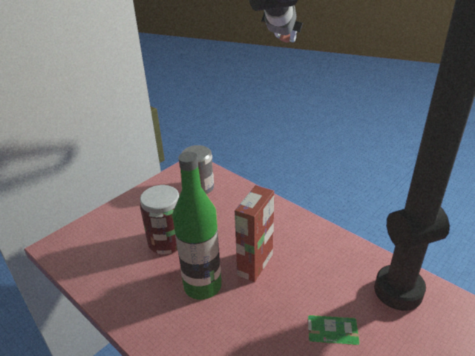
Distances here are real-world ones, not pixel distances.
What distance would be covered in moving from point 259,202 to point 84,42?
2.128 feet

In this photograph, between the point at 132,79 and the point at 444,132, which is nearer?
the point at 444,132

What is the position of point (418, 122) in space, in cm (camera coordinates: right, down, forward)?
(122.1, -37.9, 290.1)

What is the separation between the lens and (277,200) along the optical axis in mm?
1058

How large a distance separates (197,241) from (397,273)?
35.9 cm

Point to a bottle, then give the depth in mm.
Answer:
(196, 233), 720 mm

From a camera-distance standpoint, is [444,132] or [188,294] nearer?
[444,132]

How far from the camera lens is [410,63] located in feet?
12.31

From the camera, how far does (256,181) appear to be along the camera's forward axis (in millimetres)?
2406

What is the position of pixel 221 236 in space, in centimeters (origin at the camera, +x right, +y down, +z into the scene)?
(-3.6, 13.2, 95.9)

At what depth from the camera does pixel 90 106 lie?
3.822 ft

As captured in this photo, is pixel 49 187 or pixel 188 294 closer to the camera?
pixel 188 294

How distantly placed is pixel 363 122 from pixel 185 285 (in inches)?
93.63

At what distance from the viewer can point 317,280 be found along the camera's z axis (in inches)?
33.44

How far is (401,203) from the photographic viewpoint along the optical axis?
2211mm

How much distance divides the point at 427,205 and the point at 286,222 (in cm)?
38.0

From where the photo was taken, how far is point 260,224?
79.1 centimetres

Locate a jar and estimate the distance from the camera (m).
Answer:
[159, 218], 0.854 m

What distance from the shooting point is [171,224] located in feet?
2.87
